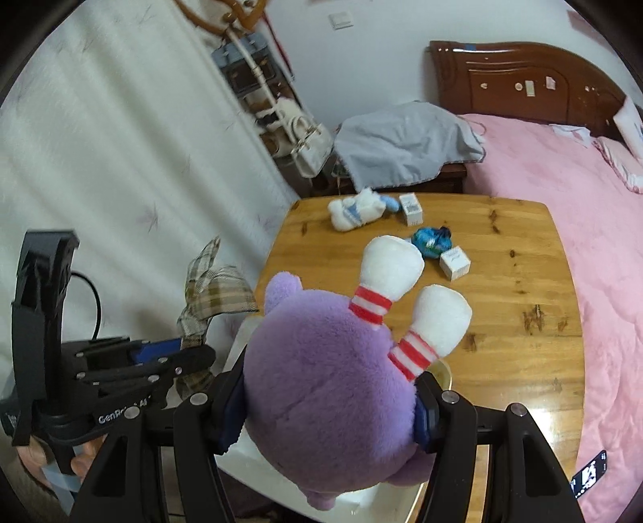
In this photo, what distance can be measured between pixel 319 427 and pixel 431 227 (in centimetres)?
41.5

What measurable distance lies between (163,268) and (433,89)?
1219 mm

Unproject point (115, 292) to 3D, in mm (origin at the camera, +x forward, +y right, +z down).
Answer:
(333, -376, 16)

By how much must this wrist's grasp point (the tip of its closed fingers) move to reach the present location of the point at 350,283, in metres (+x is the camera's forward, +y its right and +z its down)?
(0.308, 0.047, -0.036)

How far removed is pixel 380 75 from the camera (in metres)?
0.773

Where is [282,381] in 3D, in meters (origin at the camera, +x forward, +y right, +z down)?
(0.079, -0.014, 0.033)

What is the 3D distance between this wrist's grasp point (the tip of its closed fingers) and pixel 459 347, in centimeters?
27.8

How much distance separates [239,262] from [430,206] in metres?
0.488

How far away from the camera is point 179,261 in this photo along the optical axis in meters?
0.456

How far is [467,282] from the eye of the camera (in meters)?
0.360

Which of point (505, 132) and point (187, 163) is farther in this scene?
point (505, 132)

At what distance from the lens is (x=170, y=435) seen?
2.27 inches

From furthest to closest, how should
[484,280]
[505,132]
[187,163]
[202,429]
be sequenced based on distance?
[505,132], [187,163], [484,280], [202,429]

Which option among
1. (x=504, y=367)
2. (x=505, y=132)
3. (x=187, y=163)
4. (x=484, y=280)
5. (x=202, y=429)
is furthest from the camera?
(x=505, y=132)

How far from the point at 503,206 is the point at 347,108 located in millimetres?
885

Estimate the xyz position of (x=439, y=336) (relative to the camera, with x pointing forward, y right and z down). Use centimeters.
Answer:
(7.7, 4.0, 1.8)

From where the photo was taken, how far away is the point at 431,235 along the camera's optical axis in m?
0.391

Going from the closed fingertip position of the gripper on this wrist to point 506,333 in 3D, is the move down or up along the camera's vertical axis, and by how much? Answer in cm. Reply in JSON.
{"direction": "down", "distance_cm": 3.9}

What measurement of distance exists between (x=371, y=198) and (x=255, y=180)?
14.80 inches

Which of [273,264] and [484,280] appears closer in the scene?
[484,280]

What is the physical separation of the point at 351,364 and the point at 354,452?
30 millimetres

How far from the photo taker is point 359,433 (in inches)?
2.67

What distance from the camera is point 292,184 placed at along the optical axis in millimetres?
1106

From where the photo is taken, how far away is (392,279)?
82mm

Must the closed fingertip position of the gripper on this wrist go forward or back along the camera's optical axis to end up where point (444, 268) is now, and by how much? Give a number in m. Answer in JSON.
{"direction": "forward", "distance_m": 0.244}

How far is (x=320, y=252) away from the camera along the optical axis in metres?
0.499

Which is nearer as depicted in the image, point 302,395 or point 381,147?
point 302,395
